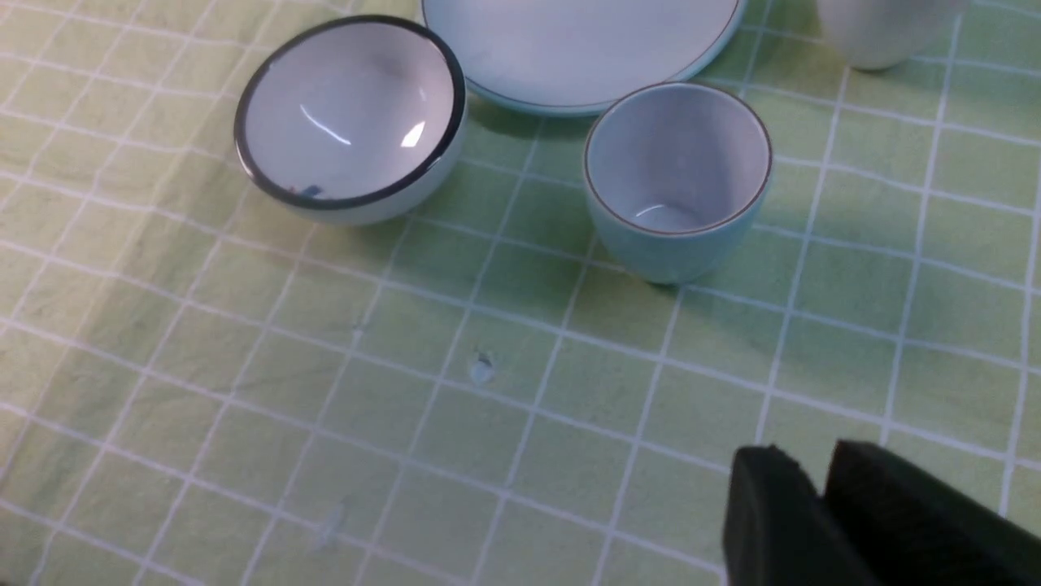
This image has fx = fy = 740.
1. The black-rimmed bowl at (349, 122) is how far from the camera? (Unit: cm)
Approx. 38.4 centimetres
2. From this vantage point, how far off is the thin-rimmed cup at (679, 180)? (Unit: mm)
Approx. 349 millimetres
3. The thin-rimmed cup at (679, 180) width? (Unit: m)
Approx. 0.073 metres
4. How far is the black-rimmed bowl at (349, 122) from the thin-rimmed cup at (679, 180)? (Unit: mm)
Approx. 172 millimetres
